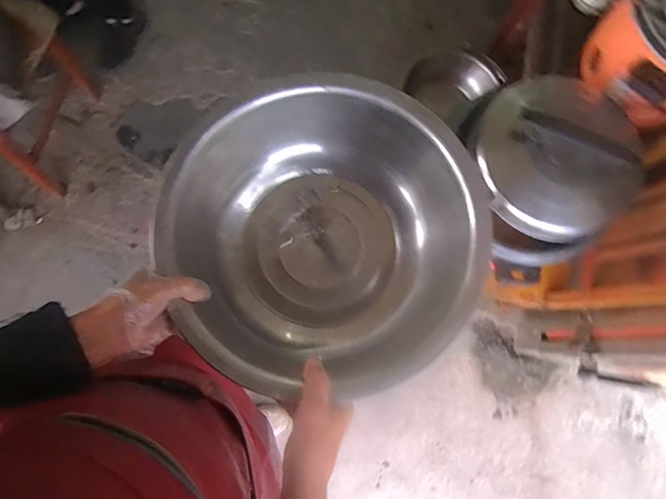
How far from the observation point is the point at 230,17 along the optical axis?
146.2cm

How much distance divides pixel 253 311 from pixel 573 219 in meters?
0.65

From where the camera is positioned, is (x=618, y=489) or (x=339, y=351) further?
(x=618, y=489)

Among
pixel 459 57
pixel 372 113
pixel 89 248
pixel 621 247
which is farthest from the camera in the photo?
pixel 89 248

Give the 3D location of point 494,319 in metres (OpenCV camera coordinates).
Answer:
(0.530, 0.232, 1.416)

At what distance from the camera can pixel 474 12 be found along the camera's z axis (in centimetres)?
156.3

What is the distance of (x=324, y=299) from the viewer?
583 millimetres

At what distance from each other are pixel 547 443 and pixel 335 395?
122.4cm

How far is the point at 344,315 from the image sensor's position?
57.6cm

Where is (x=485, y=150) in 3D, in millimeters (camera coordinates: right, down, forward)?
(291, -191, 827)

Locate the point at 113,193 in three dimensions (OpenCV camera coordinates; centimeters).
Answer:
(-73.5, -18.6, 136.5)

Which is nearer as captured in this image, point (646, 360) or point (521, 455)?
point (646, 360)

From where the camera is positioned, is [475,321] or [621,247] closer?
[621,247]

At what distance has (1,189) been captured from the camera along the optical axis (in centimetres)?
132.3

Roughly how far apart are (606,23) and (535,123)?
34.8 centimetres

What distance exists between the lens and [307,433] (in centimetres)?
41.9

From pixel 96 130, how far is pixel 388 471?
1501 millimetres

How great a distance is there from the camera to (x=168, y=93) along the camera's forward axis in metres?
1.42

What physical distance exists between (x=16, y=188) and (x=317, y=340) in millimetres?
1327

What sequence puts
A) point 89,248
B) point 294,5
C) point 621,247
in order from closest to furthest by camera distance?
1. point 621,247
2. point 89,248
3. point 294,5

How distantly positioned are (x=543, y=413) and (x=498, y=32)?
1.32 m

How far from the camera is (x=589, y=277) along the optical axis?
3.037 ft

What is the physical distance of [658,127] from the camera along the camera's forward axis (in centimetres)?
83.7
